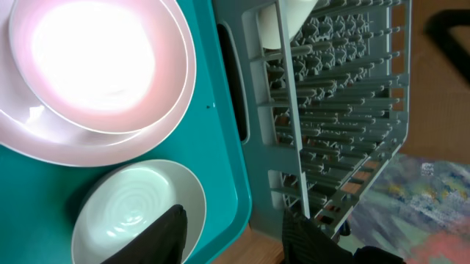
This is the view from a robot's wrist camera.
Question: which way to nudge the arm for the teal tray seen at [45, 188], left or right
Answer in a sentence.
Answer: In this image, the teal tray sits on the gripper's left.

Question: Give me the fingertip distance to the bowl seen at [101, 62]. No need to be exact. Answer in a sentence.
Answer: The separation between the fingertips and the bowl seen at [101, 62] measures 0.19 metres.

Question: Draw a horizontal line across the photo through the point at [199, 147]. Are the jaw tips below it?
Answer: Yes.

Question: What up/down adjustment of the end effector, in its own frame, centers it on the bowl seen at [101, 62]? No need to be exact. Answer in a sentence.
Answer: The TCP, moving up or down in gripper coordinates to center on the bowl seen at [101, 62], needs to go 0.04 metres up.

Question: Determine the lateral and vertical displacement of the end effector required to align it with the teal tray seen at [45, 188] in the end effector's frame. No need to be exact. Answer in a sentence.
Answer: In the end effector's frame, pointing the fingers straight at the teal tray seen at [45, 188] calls for a shift of 0.16 metres left and 0.05 metres down.

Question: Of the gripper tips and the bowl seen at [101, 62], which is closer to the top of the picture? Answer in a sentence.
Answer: The bowl seen at [101, 62] is nearer the top of the picture than the gripper tips.

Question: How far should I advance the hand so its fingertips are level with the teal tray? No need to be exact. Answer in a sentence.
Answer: Measured along the approach axis, the fingertips are short of the teal tray by 0.08 metres.

